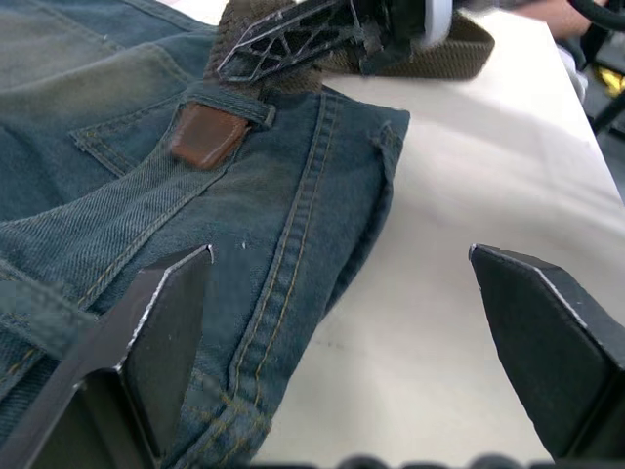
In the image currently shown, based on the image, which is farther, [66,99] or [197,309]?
[66,99]

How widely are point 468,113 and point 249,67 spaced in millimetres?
193

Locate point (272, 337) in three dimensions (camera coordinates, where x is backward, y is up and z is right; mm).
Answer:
(-144, -39, -14)

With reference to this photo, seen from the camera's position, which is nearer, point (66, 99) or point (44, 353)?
point (44, 353)

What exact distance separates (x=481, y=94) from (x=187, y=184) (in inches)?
11.24

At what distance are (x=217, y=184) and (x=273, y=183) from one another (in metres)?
0.028

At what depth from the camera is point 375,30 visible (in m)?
0.186

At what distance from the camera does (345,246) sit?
0.182m

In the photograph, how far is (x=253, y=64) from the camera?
0.214 meters

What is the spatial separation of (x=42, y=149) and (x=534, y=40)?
1.731ft

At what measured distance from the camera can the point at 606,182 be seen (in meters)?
0.281

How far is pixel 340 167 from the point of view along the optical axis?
213 mm

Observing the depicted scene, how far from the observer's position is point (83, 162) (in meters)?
0.190

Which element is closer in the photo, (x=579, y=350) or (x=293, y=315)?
(x=579, y=350)

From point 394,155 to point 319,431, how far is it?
0.514 ft

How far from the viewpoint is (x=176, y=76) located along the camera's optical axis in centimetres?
25.6

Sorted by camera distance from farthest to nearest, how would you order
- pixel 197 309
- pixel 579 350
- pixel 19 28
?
pixel 19 28, pixel 197 309, pixel 579 350

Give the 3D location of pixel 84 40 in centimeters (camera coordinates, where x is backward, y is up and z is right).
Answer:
(-27.4, 13.6, -16.1)

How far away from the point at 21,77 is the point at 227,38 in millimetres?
125

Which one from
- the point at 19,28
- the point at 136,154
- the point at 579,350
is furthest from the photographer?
the point at 19,28

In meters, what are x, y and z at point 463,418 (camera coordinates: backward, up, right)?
(-0.145, -0.070, 0.057)

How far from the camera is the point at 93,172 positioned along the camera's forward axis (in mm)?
187

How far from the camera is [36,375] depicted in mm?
112
